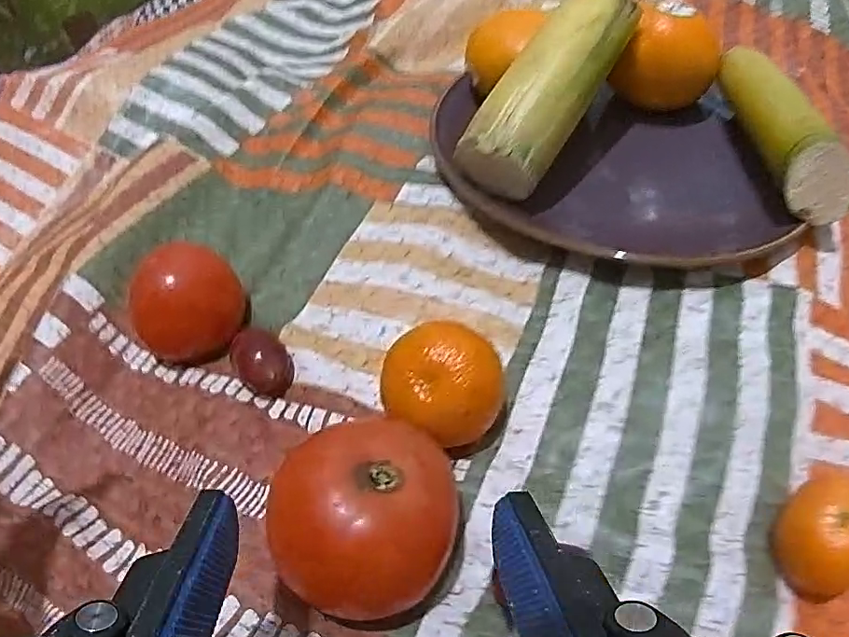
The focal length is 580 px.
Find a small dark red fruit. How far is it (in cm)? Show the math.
Position in the image: (262, 360)
Edges: (243, 384), (283, 343)
Size in the image = √((283 − 243)² + (384 − 343)²) = 57 px
True size ≈ 1.9 cm
Depth = focal length × true size / size in the image = 580 × 1.9 / 57 = 19.3 cm
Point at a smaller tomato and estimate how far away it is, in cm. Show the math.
Position in the image: (185, 301)
Edges: (138, 338), (234, 269)
Size in the image = √((234 − 138)² + (338 − 269)²) = 118 px
True size ≈ 4.5 cm
Depth = focal length × true size / size in the image = 580 × 4.5 / 118 = 22.1 cm
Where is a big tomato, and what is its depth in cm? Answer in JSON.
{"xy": [365, 530], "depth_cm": 12.2}
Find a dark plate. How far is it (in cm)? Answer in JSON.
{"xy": [649, 197], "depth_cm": 21.2}
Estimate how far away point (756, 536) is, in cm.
13.2
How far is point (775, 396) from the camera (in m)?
0.152
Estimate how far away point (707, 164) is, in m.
0.218
